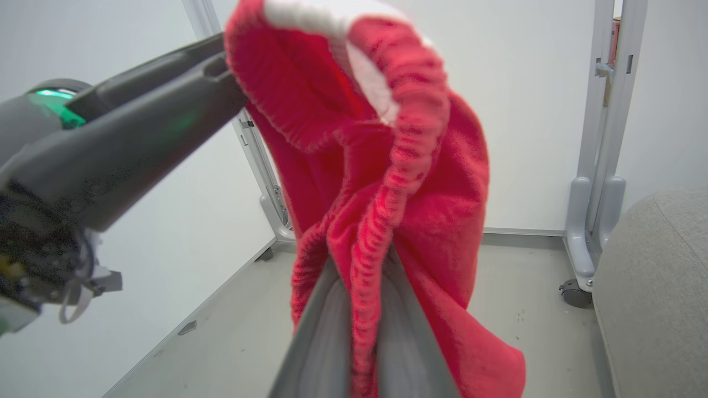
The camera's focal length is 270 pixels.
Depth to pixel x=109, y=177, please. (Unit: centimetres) Depth: 7.8 centimetres.
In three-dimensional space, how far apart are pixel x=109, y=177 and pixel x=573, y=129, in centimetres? Approximately 79.3 centimetres.
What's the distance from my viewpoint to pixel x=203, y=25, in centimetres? About 76.3 centimetres from the camera.
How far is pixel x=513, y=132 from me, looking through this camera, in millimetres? It's about 660 millimetres away.
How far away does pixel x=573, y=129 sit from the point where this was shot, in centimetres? The depth is 60.3 centimetres.
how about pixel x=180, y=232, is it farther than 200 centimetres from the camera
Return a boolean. False
